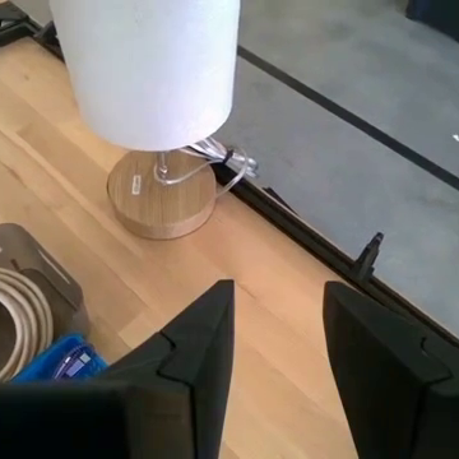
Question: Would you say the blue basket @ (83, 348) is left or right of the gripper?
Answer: left

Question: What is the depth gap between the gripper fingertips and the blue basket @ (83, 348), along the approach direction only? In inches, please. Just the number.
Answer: 9.0

